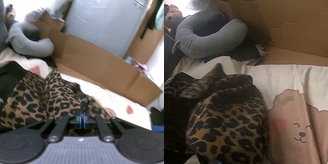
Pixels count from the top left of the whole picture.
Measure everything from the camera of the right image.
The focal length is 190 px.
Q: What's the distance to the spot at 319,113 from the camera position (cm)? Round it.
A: Approximately 37 cm.
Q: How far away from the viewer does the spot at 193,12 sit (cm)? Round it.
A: Somewhere near 82 cm.
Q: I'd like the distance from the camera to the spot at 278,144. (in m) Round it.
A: Depth: 0.35 m.
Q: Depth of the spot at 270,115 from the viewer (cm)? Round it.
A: It's about 42 cm away.
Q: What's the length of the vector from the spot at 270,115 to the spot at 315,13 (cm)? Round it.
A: Somewhere around 31 cm.
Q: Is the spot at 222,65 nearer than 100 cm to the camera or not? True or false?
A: true
